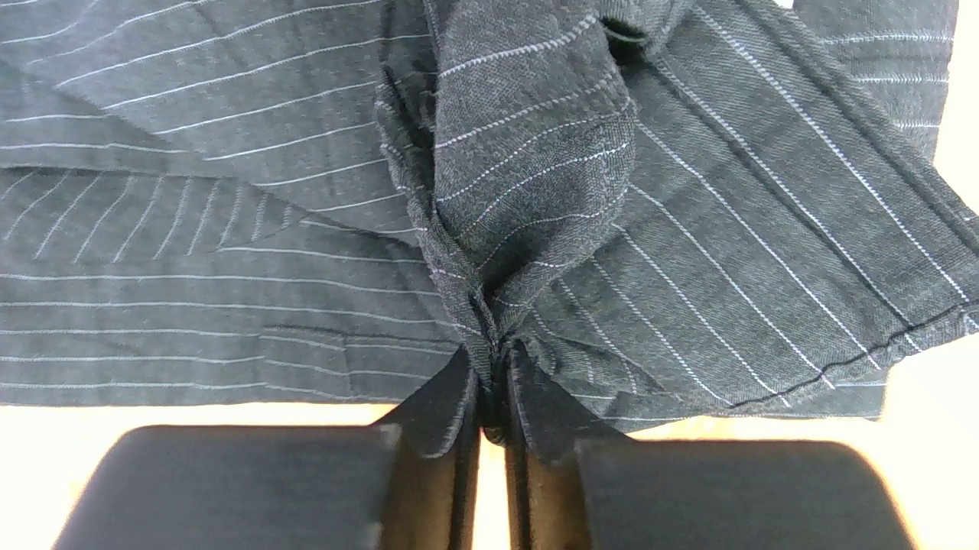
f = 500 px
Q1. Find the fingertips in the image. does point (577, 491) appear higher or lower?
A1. Point (577, 491) is lower in the image.

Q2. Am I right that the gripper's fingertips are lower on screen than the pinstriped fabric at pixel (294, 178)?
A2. Yes.

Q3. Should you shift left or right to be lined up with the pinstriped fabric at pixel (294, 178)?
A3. Hmm, left.

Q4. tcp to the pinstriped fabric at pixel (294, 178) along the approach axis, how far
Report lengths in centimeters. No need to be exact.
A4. About 6 centimeters along the axis.

